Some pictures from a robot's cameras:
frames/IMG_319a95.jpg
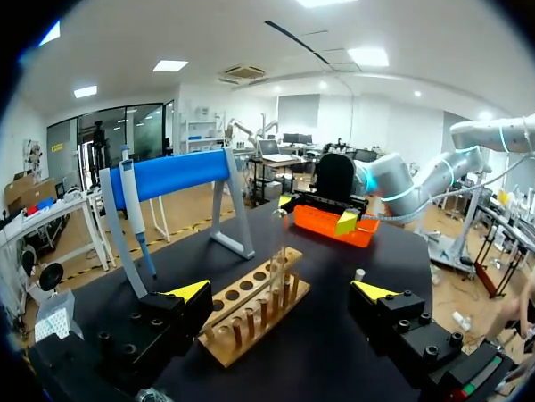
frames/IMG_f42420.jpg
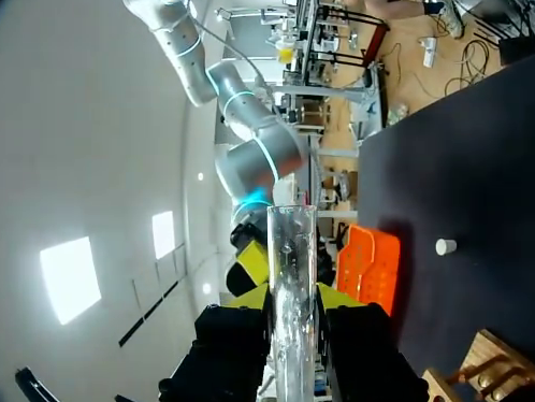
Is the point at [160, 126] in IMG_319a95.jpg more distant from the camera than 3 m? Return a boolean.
True
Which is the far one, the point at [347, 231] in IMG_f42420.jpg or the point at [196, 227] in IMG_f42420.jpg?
The point at [196, 227] in IMG_f42420.jpg
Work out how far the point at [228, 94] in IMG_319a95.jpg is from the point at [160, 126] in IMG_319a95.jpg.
~2.3 m
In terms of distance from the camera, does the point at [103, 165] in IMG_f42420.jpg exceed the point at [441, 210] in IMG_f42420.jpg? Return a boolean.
True
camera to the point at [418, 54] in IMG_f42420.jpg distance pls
~1.1 m
